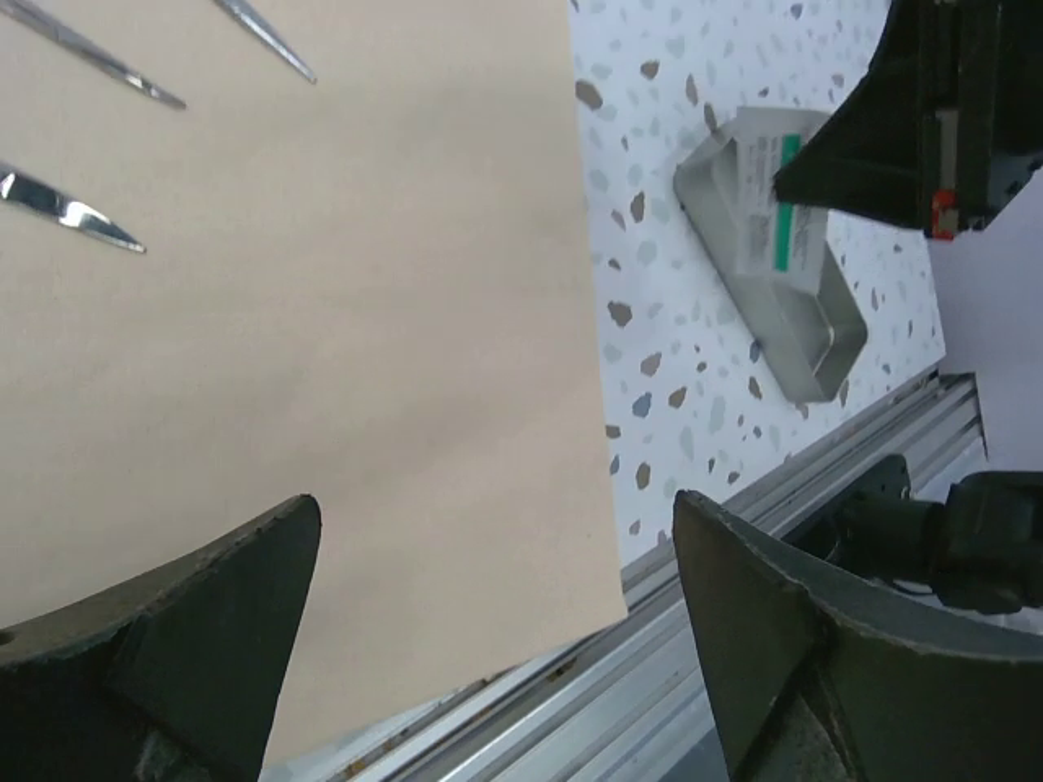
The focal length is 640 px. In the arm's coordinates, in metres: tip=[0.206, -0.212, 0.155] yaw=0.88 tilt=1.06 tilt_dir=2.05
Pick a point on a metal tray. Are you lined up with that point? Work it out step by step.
Metal tray: pixel (831, 333)
Spot straight below the gripper: (313, 478)
Offset right in the picture ≈ 0.407 m
Offset up in the picture ≈ 0.107 m
Picture right, in the arm's axes = (cos(yaw), sin(yaw)) = (cos(0.88), sin(0.88)) = (0.637, 0.771)
Picture up, in the arm's axes = (-sin(yaw), cos(yaw)) = (-0.771, 0.637)
Move = offset right × picture right + offset up × picture up = 0.407 × (0.637, 0.771) + 0.107 × (-0.771, 0.637) = (0.177, 0.382) m
Goal = tip + move = (0.206, -0.212) + (0.177, 0.382) = (0.383, 0.170) m
Length of the move = √(0.177² + 0.382²) = 0.421 m
Lined up (within 0.02 m)? 0.421 ≥ 0.02, so no
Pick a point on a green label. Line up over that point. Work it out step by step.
Green label: pixel (791, 142)
Spot straight below the gripper: (313, 478)
Offset right in the picture ≈ 0.183 m
Offset up in the picture ≈ 0.157 m
Picture right, in the arm's axes = (cos(yaw), sin(yaw)) = (cos(0.88), sin(0.88)) = (0.637, 0.771)
Picture up, in the arm's axes = (-sin(yaw), cos(yaw)) = (-0.771, 0.637)
Move = offset right × picture right + offset up × picture up = 0.183 × (0.637, 0.771) + 0.157 × (-0.771, 0.637) = (-0.004, 0.241) m
Goal = tip + move = (0.206, -0.212) + (-0.004, 0.241) = (0.202, 0.029) m
Length of the move = √((-0.004)² + 0.241²) = 0.241 m
Lined up to begin with (within 0.02 m)? 0.241 ≥ 0.02, so no
